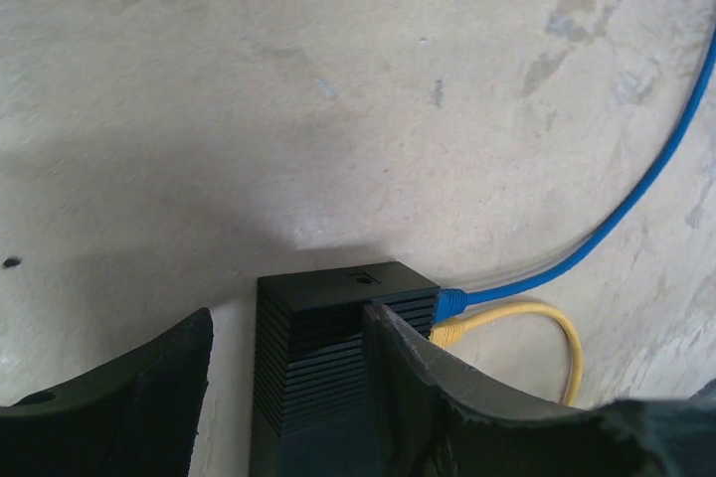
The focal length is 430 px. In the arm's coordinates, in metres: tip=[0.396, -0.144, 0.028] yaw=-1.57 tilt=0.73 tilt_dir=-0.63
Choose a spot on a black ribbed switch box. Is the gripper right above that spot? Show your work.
Black ribbed switch box: at (314, 439)
Spot straight below the gripper: (293, 312)
Offset right in the picture ~ 0.005 m
Offset up in the picture ~ -0.049 m
Picture right, in the arm's axes = (cos(yaw), sin(yaw)) = (cos(-1.57), sin(-1.57)) = (0.001, -1.000)
Picture up, in the arm's axes = (-sin(yaw), cos(yaw)) = (1.000, 0.001)
Move = offset right * picture right + offset up * picture up = 0.005 * (0.001, -1.000) + (-0.049) * (1.000, 0.001) = (-0.049, -0.005) m
New position = tip + move = (0.396, -0.144) + (-0.049, -0.005) = (0.347, -0.149) m
Distance to move = sqrt((-0.049)**2 + (-0.005)**2) = 0.049 m
Lined up (within 0.02 m)? 0.049 >= 0.02, so no
